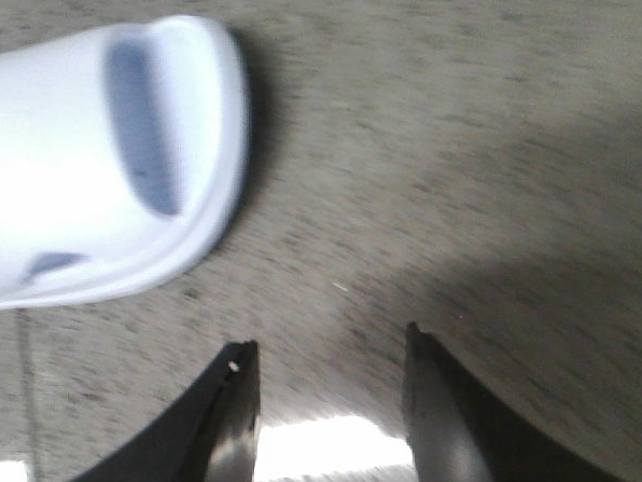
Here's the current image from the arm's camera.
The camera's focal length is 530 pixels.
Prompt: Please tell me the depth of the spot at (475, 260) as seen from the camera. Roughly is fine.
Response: Approximately 197 mm

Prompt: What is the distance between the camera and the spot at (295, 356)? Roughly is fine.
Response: Approximately 209 mm

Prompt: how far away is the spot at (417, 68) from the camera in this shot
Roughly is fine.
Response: Approximately 216 mm

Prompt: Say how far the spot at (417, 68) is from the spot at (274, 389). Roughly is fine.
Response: Approximately 141 mm

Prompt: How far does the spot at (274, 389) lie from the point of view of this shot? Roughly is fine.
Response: Approximately 209 mm

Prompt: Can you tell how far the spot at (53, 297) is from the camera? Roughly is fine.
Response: Approximately 227 mm

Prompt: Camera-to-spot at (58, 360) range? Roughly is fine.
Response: Approximately 237 mm

